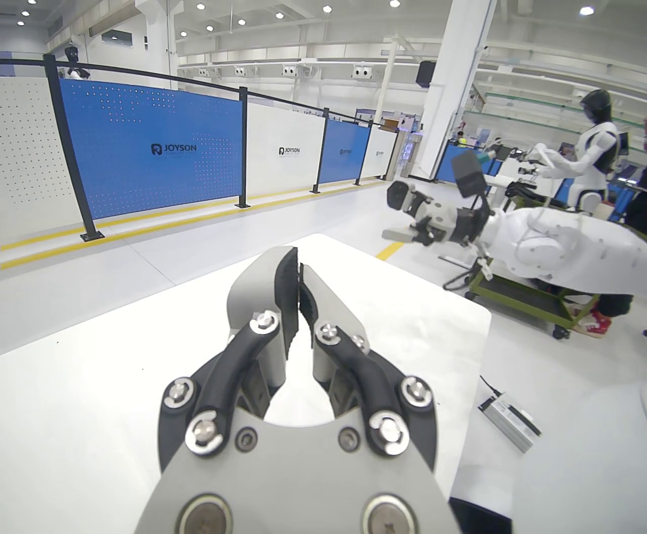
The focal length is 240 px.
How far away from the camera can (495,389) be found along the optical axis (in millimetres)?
1149

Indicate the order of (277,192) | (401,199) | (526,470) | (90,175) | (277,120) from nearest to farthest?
(401,199)
(526,470)
(90,175)
(277,120)
(277,192)

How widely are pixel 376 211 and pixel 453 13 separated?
2.848 m

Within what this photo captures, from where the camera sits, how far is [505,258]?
368 mm

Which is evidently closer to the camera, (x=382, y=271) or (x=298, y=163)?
(x=382, y=271)

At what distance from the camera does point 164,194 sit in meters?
2.096

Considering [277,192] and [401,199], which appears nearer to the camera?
[401,199]

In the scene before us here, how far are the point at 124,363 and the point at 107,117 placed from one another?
6.599 ft

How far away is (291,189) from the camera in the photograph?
133.92 inches

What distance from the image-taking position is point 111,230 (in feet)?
6.067

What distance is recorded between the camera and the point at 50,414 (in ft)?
0.944

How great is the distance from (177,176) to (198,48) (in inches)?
257.98

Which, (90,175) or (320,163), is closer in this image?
(90,175)

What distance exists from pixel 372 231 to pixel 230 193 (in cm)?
163.0

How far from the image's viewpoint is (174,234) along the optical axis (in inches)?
77.19

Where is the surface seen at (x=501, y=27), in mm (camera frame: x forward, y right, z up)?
(3885, 3584, 4454)

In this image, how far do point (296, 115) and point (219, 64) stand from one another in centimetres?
505.2

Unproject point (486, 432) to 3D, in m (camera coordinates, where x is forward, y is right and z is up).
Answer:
(0.958, 0.758, -0.685)

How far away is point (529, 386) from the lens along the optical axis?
46.92 inches

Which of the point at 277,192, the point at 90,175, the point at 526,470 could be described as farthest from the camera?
the point at 277,192

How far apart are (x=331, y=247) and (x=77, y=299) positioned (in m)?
1.429

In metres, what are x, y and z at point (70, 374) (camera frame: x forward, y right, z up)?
(0.338, -0.356, -0.158)

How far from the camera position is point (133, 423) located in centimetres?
30.3
